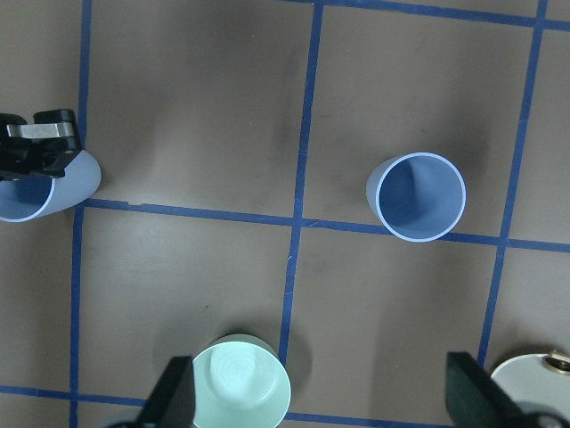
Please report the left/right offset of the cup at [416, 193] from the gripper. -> 5in right
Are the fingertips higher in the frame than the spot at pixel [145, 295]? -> no
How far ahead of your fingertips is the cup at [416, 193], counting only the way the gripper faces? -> 12in
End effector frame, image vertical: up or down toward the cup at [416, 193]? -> up
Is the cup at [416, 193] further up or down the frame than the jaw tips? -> up
